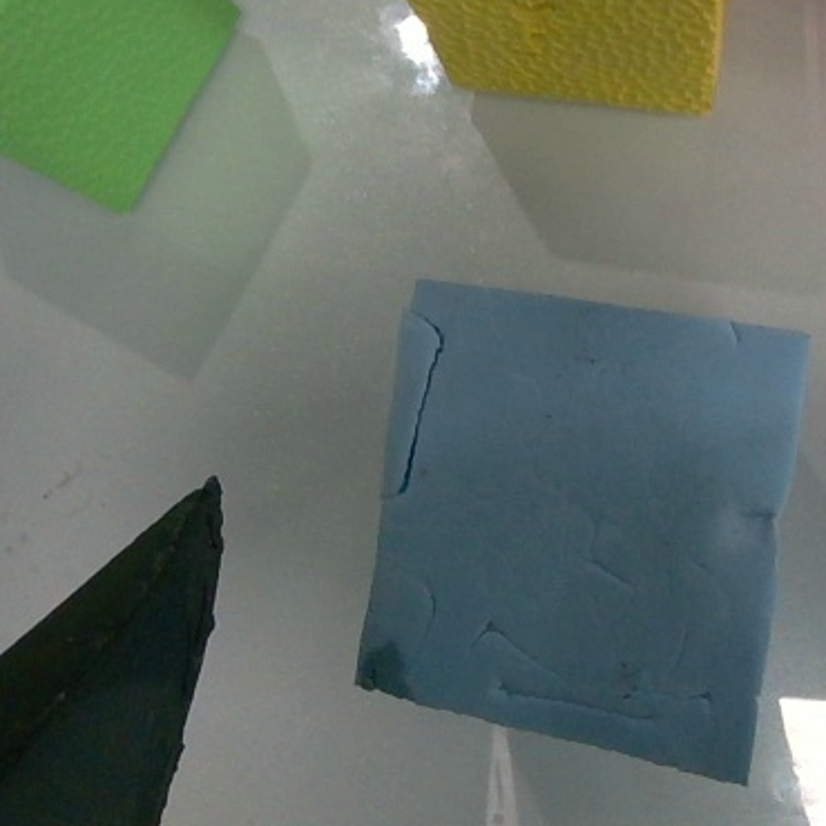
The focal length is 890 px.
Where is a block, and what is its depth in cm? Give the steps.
Location: (592, 456)
Endpoints: (550, 733), (609, 306)
Size in the image = sqrt((609 - 550)**2 + (733 - 306)**2) = 431 px
Actual size ~ 5.8 cm
Distance from the camera = focal length * actual size / size in the image = 890 * 5.8 / 431 = 12.0 cm
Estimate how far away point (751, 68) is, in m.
0.207
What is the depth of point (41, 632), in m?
0.076
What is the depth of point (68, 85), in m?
0.191
